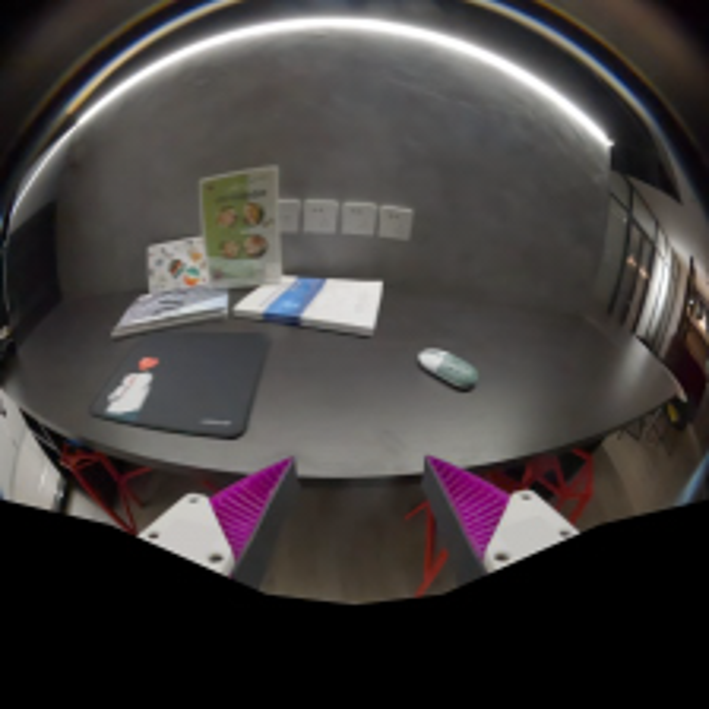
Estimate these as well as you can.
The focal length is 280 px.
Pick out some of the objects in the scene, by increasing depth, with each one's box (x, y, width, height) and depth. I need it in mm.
- black mouse pad: [92, 332, 177, 105], 369 mm
- computer mouse: [418, 348, 60, 41], 434 mm
- magazine: [111, 288, 117, 51], 572 mm
- white paper stack: [234, 275, 149, 61], 597 mm
- white patterned card: [149, 237, 60, 57], 645 mm
- white wall socket: [279, 199, 22, 35], 653 mm
- white wall socket: [304, 199, 35, 35], 672 mm
- white wall socket: [342, 203, 35, 34], 687 mm
- white wall socket: [380, 206, 35, 35], 699 mm
- red metal chair: [405, 500, 44, 98], 748 mm

